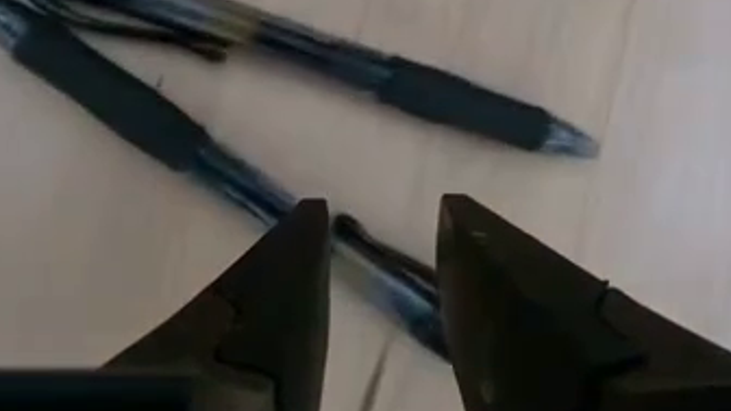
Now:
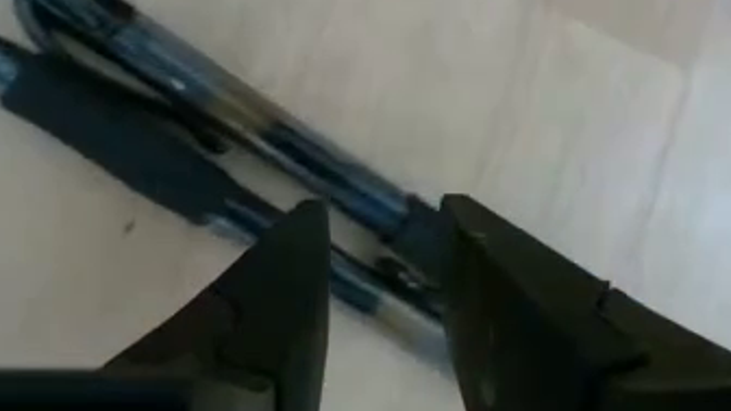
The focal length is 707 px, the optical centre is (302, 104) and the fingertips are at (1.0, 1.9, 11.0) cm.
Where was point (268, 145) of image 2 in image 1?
[258, 43]
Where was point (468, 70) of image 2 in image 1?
out of view
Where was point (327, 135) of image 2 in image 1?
[311, 25]
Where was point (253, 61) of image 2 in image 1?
out of view
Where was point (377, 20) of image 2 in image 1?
out of view
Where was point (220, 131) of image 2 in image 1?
[214, 43]
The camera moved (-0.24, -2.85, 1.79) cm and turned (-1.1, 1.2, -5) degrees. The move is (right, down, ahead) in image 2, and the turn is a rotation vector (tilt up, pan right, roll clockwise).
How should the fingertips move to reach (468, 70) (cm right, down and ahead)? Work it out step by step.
Same point in image 1: out of view, so can't triangulate
Estimated depth ≈ 14.2 cm
Right of the camera = (x − centre x) × depth / focal length = (468 − 302) × 14.2 / 707 = 3.3 cm
Down from the camera = (y − centre y) × depth / focal length = (70 − 104) × 14.2 / 707 = -0.7 cm
From the fingertips = (right, down, depth) − fingertips = (3.3, -0.7, 14.2) − (1.0, 1.9, 11.0) = (2.3, -2.6, 3.2) cm
Would the fingertips close on that exact spot? no
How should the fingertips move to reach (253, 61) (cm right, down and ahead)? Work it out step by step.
Same point in image 1: out of view, so can't triangulate
Estimated depth ≈ 12.9 cm
Right of the camera = (x − centre x) × depth / focal length = (253 − 302) × 12.9 / 707 = -0.9 cm
Down from the camera = (y − centre y) × depth / focal length = (61 − 104) × 12.9 / 707 = -0.8 cm
From the fingertips = (right, down, depth) − fingertips = (-0.9, -0.8, 12.9) − (1.0, 1.9, 11.0) = (-1.9, -2.7, 1.9) cm
Would the fingertips close on that exact spot? no
